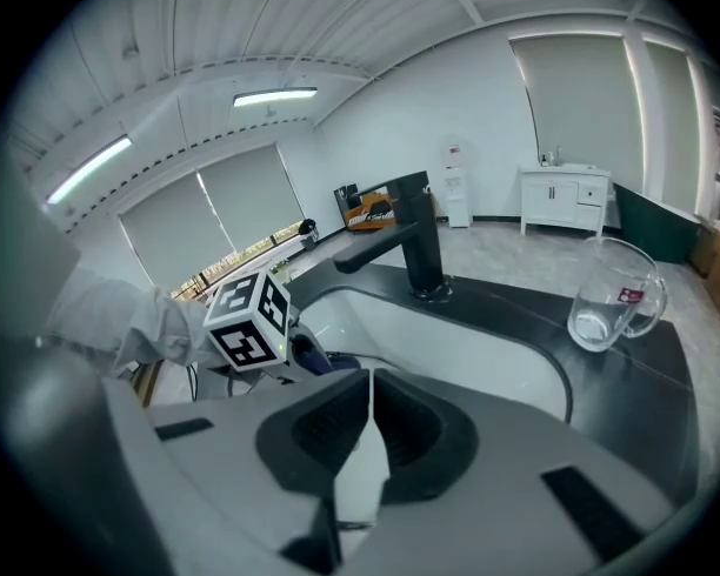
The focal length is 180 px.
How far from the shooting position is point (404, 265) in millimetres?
1968

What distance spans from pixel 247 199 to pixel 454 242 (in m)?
3.771

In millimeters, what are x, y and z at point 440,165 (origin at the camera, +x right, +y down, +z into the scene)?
(1188, -1855, 2176)

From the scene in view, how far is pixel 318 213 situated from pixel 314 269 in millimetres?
3812

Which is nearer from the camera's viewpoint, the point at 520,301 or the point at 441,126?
the point at 520,301

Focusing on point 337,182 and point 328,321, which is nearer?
point 328,321

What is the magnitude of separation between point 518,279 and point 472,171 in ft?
5.818

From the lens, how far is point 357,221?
3.284 meters

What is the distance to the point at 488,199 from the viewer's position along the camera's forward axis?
6.513 ft

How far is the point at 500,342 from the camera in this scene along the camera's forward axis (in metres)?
0.178

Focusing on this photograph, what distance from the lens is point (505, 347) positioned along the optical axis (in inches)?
6.83

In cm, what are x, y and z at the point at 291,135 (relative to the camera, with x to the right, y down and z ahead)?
(-153.8, -325.1, 299.1)

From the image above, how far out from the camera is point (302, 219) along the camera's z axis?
3795 mm

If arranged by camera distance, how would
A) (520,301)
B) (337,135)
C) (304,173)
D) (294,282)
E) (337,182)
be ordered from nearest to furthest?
(520,301)
(294,282)
(337,135)
(304,173)
(337,182)

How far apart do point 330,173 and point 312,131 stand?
3.554 ft

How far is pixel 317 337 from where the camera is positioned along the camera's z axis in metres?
0.388

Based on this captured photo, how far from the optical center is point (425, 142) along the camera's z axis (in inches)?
82.89

